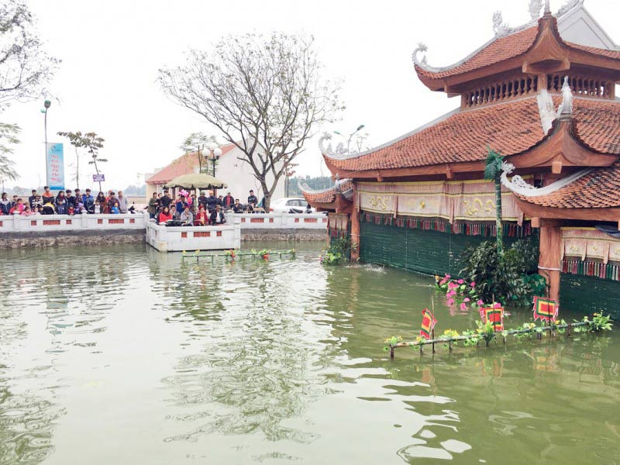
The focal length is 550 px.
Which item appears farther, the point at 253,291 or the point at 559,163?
the point at 253,291

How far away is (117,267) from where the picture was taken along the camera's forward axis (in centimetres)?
1720

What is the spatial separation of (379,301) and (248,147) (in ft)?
113

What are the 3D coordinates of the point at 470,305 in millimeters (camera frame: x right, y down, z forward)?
(3321, 1512, 11312)

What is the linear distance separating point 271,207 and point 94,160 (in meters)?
25.7

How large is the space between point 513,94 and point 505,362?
8.66 meters

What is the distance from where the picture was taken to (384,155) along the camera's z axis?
53.1ft

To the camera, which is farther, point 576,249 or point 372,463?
point 576,249

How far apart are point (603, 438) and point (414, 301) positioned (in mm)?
6509

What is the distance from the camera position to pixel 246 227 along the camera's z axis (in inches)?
1062

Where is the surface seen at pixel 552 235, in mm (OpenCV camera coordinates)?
(4508, 50, 10164)

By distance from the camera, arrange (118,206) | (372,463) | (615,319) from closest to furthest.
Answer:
(372,463), (615,319), (118,206)

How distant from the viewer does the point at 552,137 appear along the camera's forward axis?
9688 millimetres

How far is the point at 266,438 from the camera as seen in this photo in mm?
5434

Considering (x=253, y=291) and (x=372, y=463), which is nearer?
(x=372, y=463)

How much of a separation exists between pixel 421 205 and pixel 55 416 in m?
10.6

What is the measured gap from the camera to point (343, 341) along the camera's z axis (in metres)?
8.83

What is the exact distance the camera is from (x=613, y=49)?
14.5 metres

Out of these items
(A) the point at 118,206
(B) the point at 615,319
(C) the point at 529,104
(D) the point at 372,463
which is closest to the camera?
(D) the point at 372,463

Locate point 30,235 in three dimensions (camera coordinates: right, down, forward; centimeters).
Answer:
(-1179, 11, 2312)

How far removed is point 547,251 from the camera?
10234 millimetres

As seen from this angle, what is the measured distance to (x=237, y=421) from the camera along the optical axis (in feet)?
19.0

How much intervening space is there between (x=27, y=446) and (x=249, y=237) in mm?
21719
